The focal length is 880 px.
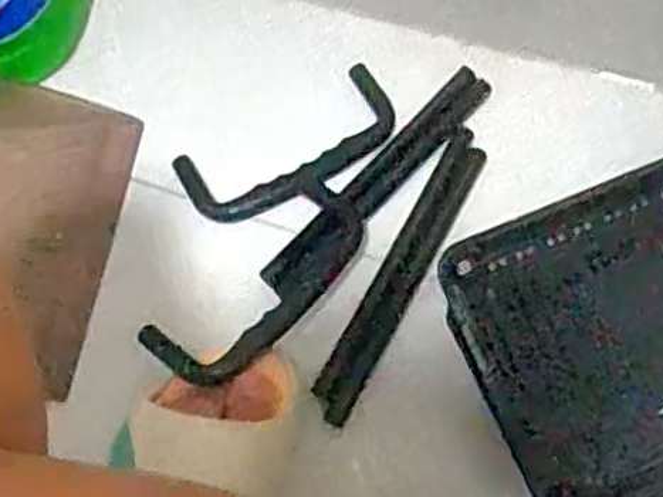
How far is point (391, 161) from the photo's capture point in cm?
75.9

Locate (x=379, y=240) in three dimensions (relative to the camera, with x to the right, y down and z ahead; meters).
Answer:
(0.040, -0.006, 0.728)

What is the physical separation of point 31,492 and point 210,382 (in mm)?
381

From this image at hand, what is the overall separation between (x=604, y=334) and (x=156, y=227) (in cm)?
37.5

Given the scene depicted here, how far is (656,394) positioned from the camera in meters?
0.649

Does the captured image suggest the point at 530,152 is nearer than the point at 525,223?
No

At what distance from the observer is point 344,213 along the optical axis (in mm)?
742

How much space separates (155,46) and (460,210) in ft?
1.067

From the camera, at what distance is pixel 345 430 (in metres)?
0.685

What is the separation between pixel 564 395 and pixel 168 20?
0.492m

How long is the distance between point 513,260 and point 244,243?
22.5cm

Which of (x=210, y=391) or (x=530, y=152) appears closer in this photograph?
(x=210, y=391)

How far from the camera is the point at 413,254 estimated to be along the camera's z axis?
729mm

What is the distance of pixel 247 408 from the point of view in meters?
0.662

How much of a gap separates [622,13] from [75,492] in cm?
62.2

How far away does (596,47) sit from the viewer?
0.765 m

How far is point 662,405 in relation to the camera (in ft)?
2.121

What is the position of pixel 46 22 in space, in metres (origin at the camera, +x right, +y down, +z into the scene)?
(-0.254, -0.202, 0.795)

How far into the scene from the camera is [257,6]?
2.690 feet

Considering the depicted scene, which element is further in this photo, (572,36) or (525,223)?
(572,36)

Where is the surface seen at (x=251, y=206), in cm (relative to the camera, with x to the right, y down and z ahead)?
(-6.8, -3.6, 75.4)
